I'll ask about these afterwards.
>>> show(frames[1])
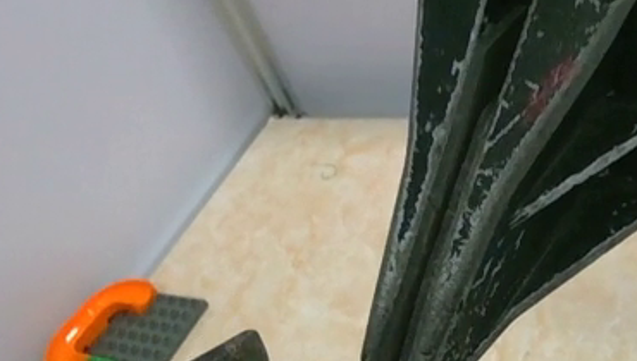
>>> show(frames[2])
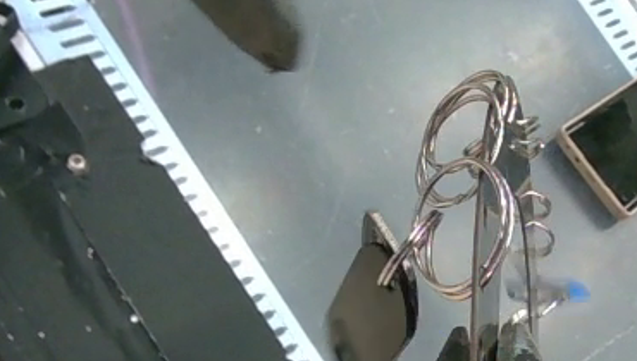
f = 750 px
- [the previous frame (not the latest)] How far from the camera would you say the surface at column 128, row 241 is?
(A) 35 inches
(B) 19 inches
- A
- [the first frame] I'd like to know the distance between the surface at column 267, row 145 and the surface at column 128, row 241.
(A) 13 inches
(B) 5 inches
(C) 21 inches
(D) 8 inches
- D
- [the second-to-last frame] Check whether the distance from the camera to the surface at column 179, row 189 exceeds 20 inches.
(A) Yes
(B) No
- A
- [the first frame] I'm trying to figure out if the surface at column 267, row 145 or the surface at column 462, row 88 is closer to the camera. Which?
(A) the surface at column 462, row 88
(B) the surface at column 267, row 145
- A
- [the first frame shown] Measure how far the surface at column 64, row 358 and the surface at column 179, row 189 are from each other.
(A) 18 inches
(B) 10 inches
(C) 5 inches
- B
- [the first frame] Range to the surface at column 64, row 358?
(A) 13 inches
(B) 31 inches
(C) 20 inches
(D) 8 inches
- B
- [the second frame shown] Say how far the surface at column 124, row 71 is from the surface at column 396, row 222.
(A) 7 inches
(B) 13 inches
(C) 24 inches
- A
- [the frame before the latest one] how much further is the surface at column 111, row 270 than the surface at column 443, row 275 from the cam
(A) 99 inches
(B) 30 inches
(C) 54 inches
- B
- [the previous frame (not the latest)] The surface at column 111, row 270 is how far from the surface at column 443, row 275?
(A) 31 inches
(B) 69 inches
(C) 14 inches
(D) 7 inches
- A
